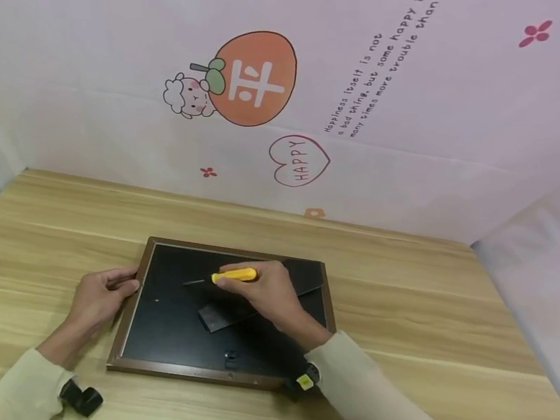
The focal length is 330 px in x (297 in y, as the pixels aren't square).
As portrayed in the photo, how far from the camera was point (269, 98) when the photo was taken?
1.646ft

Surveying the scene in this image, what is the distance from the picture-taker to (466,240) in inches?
32.93

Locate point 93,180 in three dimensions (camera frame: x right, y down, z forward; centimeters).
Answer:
(-39.3, -7.1, 64.6)

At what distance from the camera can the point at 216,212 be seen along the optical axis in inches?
26.58

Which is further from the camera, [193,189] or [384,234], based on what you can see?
[384,234]

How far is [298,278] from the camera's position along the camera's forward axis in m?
0.598

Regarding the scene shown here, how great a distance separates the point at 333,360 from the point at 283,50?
43.1 cm

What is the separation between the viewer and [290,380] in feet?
1.375

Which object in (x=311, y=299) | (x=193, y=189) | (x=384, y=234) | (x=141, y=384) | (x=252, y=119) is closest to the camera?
(x=141, y=384)

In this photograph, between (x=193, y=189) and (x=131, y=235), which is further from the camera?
(x=193, y=189)

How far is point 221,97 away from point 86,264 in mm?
384

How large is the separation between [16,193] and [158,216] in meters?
0.286

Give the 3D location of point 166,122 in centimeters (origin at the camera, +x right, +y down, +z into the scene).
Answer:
(-19.2, -16.6, 53.7)

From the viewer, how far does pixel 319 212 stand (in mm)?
755

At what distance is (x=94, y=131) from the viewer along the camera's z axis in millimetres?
549

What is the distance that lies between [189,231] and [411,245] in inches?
18.80

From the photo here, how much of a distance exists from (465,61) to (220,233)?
1.506 ft

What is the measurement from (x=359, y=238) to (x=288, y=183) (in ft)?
0.670

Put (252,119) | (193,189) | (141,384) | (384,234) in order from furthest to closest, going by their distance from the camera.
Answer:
(384,234) > (193,189) > (252,119) > (141,384)

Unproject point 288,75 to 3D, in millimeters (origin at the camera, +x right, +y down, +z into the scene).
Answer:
(12, -212, 475)

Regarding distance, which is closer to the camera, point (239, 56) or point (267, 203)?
point (239, 56)

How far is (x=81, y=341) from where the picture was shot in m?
0.385

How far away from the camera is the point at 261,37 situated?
1.415 feet
